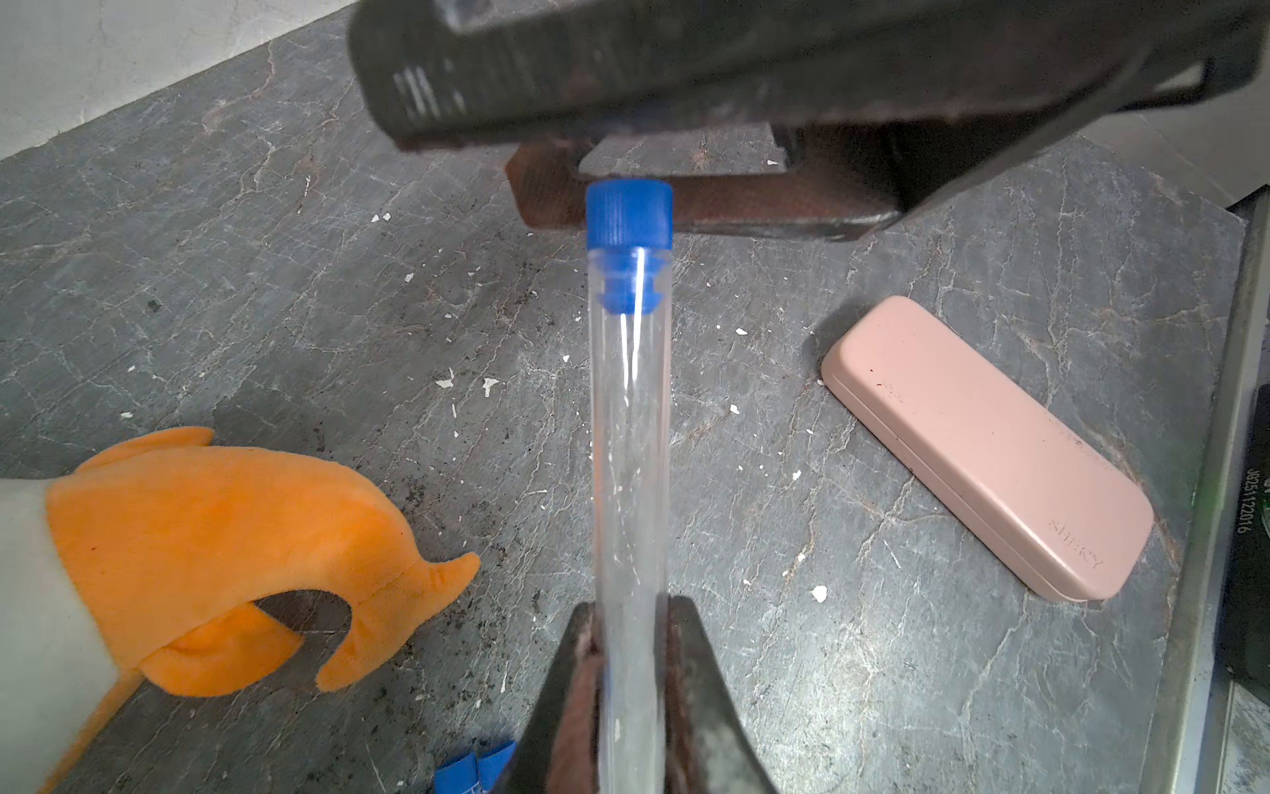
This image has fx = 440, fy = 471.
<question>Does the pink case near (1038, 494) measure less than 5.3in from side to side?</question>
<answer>yep</answer>
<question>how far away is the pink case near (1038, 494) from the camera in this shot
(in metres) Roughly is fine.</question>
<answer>That's 0.22m.</answer>
